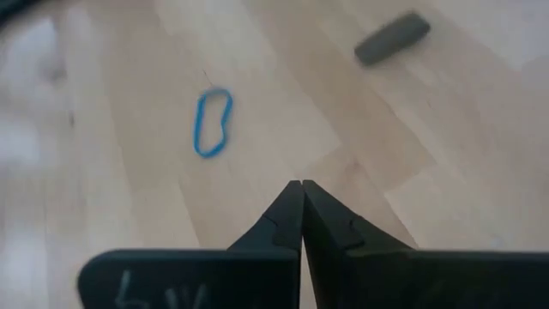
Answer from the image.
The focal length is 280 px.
Judging by eye, the spot at pixel (18, 171) is 308mm from the camera.
The estimated depth of the spot at pixel (249, 124) from the camera is 255mm.
Depth-wise, the spot at pixel (187, 65) exceeds the spot at pixel (345, 164) by 89mm.
The distance from the camera to the spot at pixel (45, 40) is 404mm.
Straight-line distance, the spot at pixel (543, 172) to the spot at pixel (450, 114): 66mm.
The estimated depth of the spot at pixel (543, 172) from the camera is 181mm.
